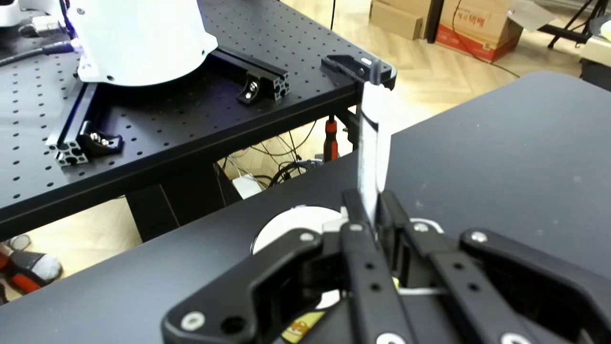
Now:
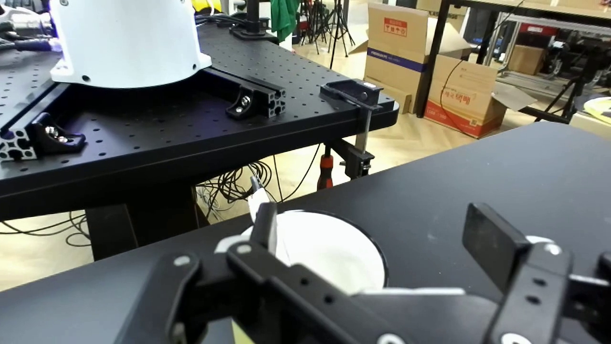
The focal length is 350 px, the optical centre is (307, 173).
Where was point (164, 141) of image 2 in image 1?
[188, 134]
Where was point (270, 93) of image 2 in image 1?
[275, 80]
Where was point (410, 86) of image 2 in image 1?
[421, 8]
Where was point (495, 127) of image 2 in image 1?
[510, 49]
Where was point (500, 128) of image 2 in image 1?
[515, 50]
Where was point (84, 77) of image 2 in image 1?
[108, 77]
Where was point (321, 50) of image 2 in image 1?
out of view
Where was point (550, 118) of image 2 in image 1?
[569, 36]
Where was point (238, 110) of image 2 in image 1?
[248, 96]
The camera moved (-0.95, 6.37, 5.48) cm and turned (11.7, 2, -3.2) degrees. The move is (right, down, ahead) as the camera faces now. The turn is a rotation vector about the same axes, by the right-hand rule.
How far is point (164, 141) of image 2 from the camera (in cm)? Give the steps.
In image 1: (188, 134)
Lens distortion: small
With the camera's turn undone = (188, 134) rotated by (-11.7, -2, 3.2) degrees = (175, 199)
Shift in y = 199 - 141 = 58 px
Pixels from centre = 199 - 173 = 26 px
Depth = (focal length * move down - pixels from centre * move ahead) / shift = (350 * 6.37 - 26 * 5.48) / 58 = (2229.5 - 142.48) / 58 = 2087.02 / 58 = 36.0 cm
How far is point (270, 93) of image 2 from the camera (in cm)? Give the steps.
In image 1: (275, 80)
Lens distortion: small
With the camera's turn undone = (275, 80) rotated by (-11.7, -2, 3.2) degrees = (267, 151)
Shift in y = 151 - 93 = 58 px
Pixels from centre = 151 - 173 = -22 px
Depth = (focal length * move down - pixels from centre * move ahead) / shift = (350 * 6.37 - (-22) * 5.48) / 58 = (2229.5 - (-120.56)) / 58 = 2350.06 / 58 = 40.5 cm
